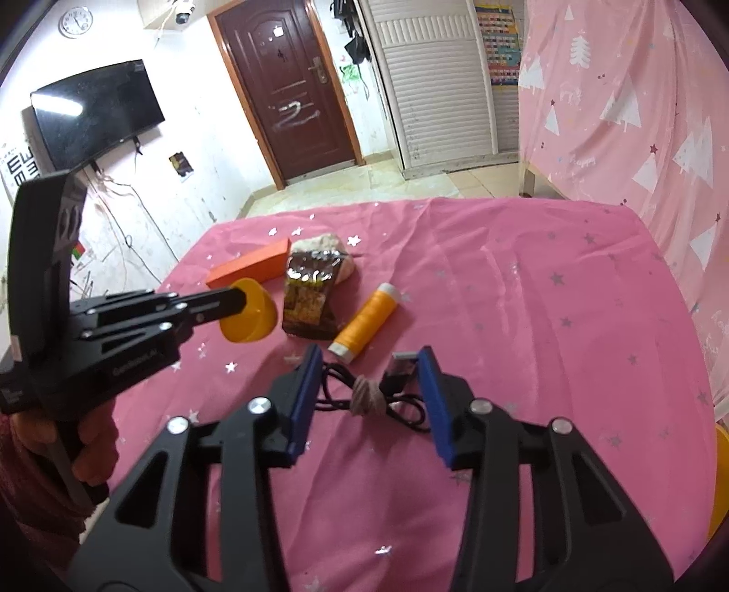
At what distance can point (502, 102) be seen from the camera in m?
1.563

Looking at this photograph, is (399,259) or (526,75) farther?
(526,75)

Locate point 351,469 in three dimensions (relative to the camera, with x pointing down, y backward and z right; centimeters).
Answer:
(9.1, -11.9, -0.9)

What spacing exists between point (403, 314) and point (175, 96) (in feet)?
7.858

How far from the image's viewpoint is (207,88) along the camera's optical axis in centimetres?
173.6

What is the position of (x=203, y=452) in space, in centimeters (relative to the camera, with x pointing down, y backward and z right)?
(4.9, -6.1, -4.9)

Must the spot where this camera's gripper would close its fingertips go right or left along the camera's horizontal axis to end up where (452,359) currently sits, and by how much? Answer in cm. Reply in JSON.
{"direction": "right", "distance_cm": 4.6}

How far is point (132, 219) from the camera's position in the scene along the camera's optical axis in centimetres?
106.6

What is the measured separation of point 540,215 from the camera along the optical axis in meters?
0.216

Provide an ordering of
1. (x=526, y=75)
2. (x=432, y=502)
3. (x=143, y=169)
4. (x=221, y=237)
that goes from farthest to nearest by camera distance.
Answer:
(x=143, y=169), (x=526, y=75), (x=221, y=237), (x=432, y=502)

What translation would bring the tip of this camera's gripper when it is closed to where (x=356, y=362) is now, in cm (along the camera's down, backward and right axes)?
(0.9, -3.7, -0.9)

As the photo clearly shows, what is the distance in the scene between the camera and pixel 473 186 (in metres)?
1.720

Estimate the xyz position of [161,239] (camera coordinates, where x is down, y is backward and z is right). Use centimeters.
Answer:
(-28.0, -130.0, -122.0)

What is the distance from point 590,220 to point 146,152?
1989 mm

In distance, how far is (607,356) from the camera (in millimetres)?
118

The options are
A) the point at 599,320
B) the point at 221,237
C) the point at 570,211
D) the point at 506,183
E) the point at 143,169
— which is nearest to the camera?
the point at 599,320

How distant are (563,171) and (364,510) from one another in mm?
1430

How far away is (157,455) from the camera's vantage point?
0.049 meters

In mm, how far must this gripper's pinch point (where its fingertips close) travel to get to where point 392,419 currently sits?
34

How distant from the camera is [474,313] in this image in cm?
16.9

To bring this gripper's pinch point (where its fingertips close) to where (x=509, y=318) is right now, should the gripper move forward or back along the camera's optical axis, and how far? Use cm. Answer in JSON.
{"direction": "forward", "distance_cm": 3.0}

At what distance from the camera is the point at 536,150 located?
46.07 inches

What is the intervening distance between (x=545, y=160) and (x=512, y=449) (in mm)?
1532

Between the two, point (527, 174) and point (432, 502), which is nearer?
point (432, 502)

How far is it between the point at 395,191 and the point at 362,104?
3.053 ft

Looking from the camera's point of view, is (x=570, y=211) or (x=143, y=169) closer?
(x=570, y=211)

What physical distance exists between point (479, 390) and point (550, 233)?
15.2 cm
